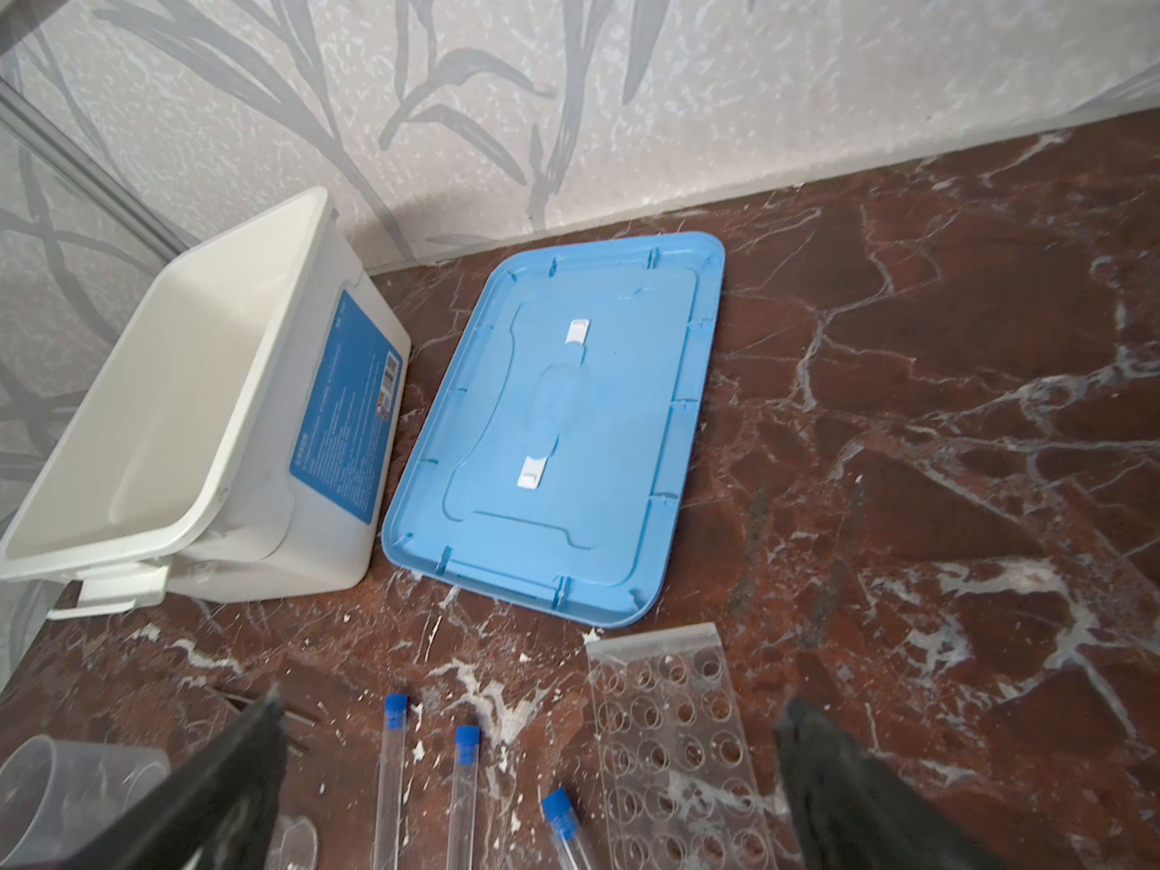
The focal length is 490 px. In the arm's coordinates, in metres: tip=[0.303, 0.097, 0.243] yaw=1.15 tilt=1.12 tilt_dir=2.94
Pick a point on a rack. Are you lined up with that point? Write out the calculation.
Rack: pixel (676, 745)
Where the gripper would land if lowered straight down: (693, 769)
Gap right in the image ≈ -0.008 m
Gap up in the image ≈ 0.011 m
Image right, in the arm's axes = (cos(yaw), sin(yaw)) = (cos(1.15), sin(1.15)) = (0.408, 0.913)
Image up, in the arm's axes = (-sin(yaw), cos(yaw)) = (-0.913, 0.408)
Move = gap right × image right + gap up × image up = -0.008 × (0.408, 0.913) + 0.011 × (-0.913, 0.408) = (-0.013, -0.003) m
New position = tip + move = (0.303, 0.097) + (-0.013, -0.003) = (0.290, 0.094) m
Distance to move = √((-0.013)² + (-0.003)²) = 0.013 m
Lined up (within 0.02 m)? 0.013 < 0.02, so yes
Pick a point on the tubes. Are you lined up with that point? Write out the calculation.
Tubes: pixel (464, 784)
Where the gripper would land if lowered straight down: (693, 769)
Gap right in the image ≈ -0.146 m
Gap up in the image ≈ -0.004 m
Image right, in the arm's axes = (cos(yaw), sin(yaw)) = (cos(1.15), sin(1.15)) = (0.408, 0.913)
Image up, in the arm's axes = (-sin(yaw), cos(yaw)) = (-0.913, 0.408)
Move = gap right × image right + gap up × image up = -0.146 × (0.408, 0.913) + (-0.004) × (-0.913, 0.408) = (-0.056, -0.135) m
New position = tip + move = (0.303, 0.097) + (-0.056, -0.135) = (0.247, -0.038) m
Distance to move = √((-0.056)² + (-0.135)²) = 0.146 m
Lined up (within 0.02 m)? 0.146 ≥ 0.02, so no
